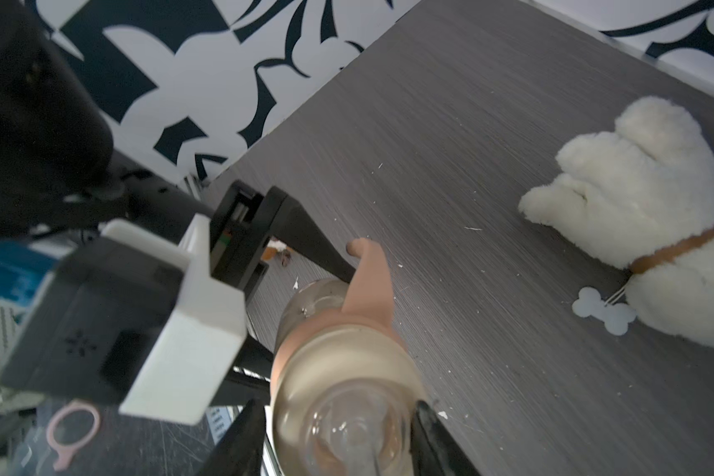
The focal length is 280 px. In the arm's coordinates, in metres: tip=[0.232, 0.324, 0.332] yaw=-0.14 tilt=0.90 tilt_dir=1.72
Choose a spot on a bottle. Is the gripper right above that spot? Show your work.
Bottle: at (347, 389)
Spot straight below the gripper: (347, 413)
Error right in the picture: about 0.003 m
Error up in the picture: about 0.007 m
Picture right, in the arm's axes = (cos(yaw), sin(yaw)) = (cos(-0.14), sin(-0.14)) = (0.990, -0.140)
Picture up, in the arm's axes = (-sin(yaw), cos(yaw)) = (0.140, 0.990)
Move = error right * picture right + error up * picture up = 0.003 * (0.990, -0.140) + 0.007 * (0.140, 0.990) = (0.004, 0.007) m
Goal = tip + move = (0.232, 0.324) + (0.004, 0.007) = (0.236, 0.331) m
Distance to move = sqrt(0.004^2 + 0.007^2) = 0.008 m
Lined up (within 0.02 m)? 0.008 < 0.02, so yes
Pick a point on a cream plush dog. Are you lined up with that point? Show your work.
Cream plush dog: at (634, 202)
Spot straight below the gripper: (347, 413)
Error right in the picture: about 0.217 m
Error up in the picture: about 0.158 m
Picture right, in the arm's axes = (cos(yaw), sin(yaw)) = (cos(-0.14), sin(-0.14)) = (0.990, -0.140)
Picture up, in the arm's axes = (-sin(yaw), cos(yaw)) = (0.140, 0.990)
Move = error right * picture right + error up * picture up = 0.217 * (0.990, -0.140) + 0.158 * (0.140, 0.990) = (0.237, 0.126) m
Goal = tip + move = (0.232, 0.324) + (0.237, 0.126) = (0.469, 0.450) m
Distance to move = sqrt(0.237^2 + 0.126^2) = 0.268 m
Lined up (within 0.02 m)? 0.268 >= 0.02, so no
